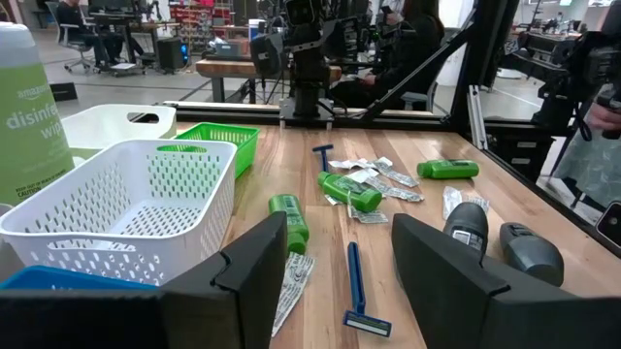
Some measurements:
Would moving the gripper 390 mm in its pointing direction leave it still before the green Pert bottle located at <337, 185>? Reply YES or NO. NO.
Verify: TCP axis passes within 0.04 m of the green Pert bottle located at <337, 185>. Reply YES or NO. NO.
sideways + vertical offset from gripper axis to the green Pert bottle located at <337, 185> Right: 21 mm / down: 101 mm.
